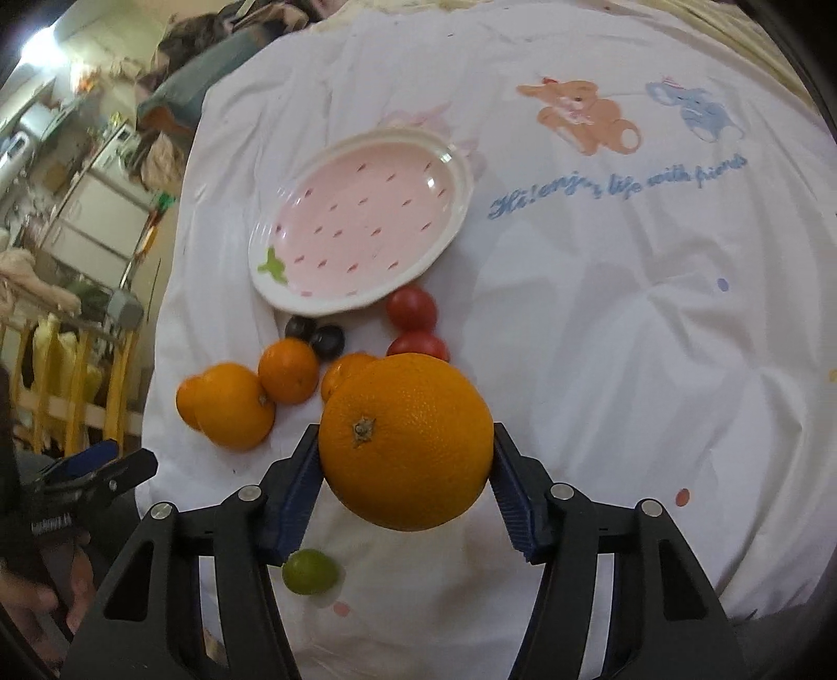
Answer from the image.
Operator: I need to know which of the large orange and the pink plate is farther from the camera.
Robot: The pink plate, it's more distant.
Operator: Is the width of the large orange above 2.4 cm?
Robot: yes
